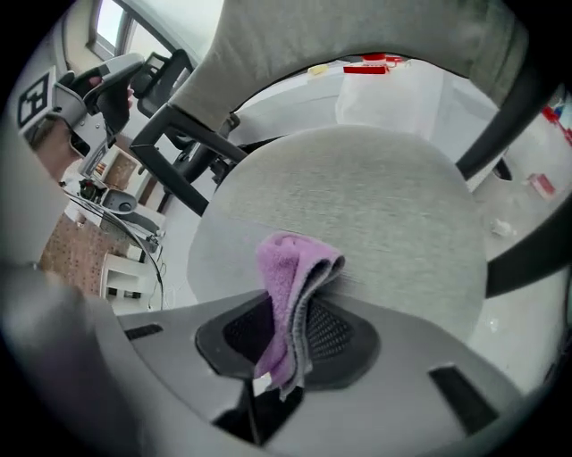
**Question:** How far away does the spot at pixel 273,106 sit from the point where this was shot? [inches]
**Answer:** 27.2 inches from the camera.

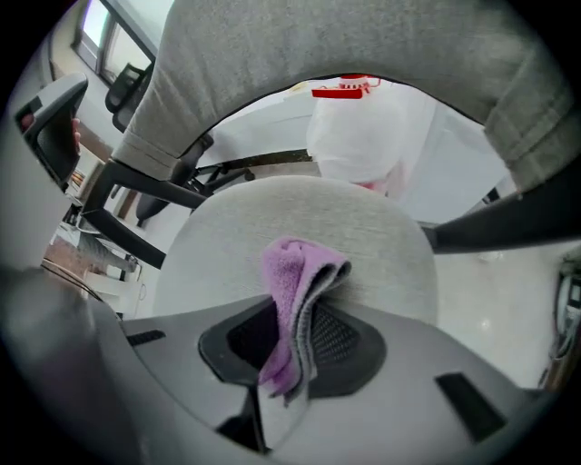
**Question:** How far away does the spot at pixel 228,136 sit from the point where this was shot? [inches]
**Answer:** 30.5 inches from the camera.

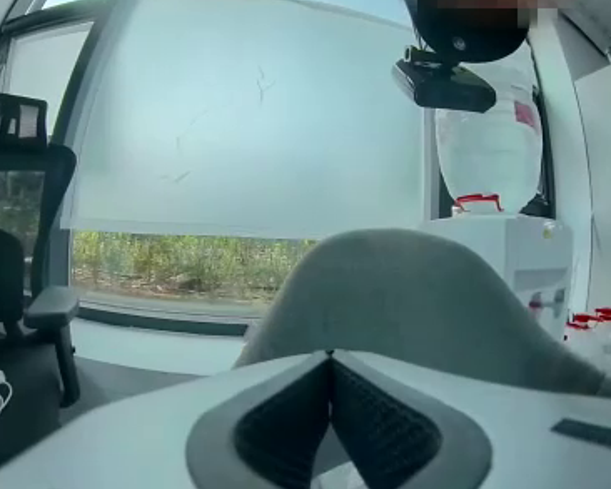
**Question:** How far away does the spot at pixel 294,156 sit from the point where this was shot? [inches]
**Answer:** 39.4 inches from the camera.

